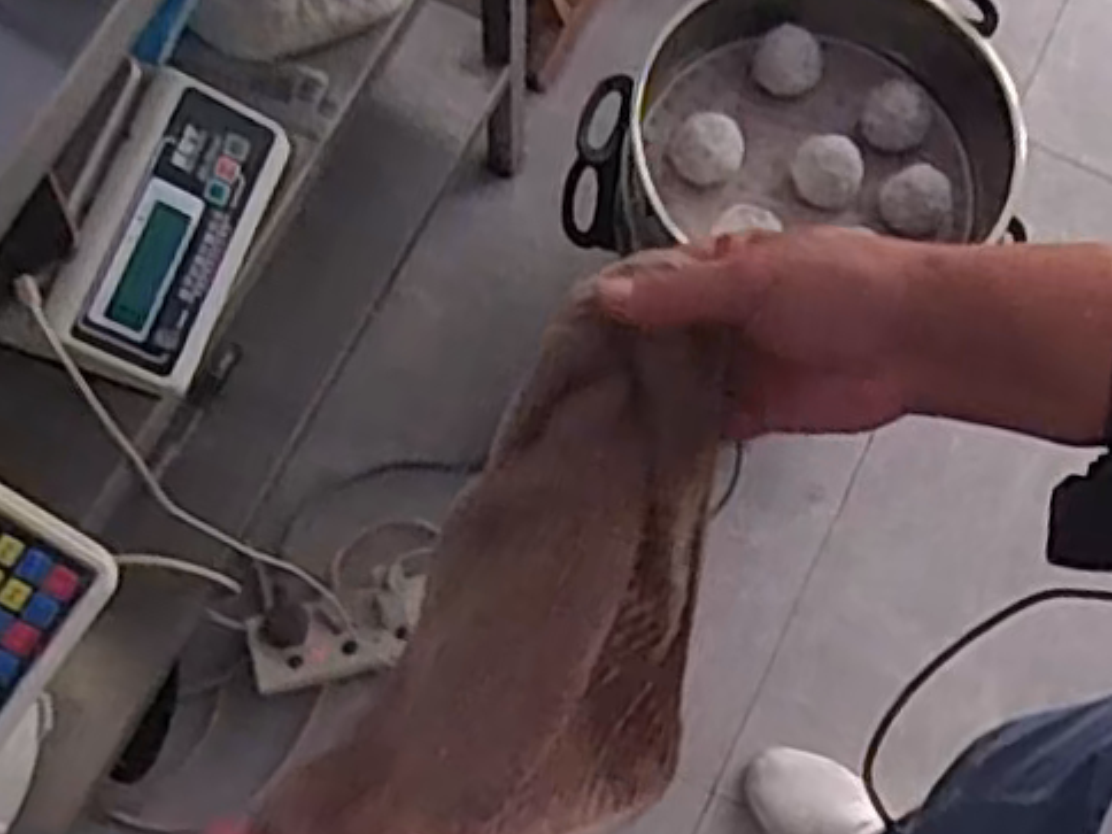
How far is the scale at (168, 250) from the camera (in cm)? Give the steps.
Opposite edges: (232, 98), (100, 374)
Real span ~ 19.0 cm
Span in pixels = sqrt((232 - 100)**2 + (374 - 98)**2) = 306 px
Focal length ~ 1320 px
Depth = focal length * real span / span in pixels = 1320 * 19.0 / 306 = 82.0 cm
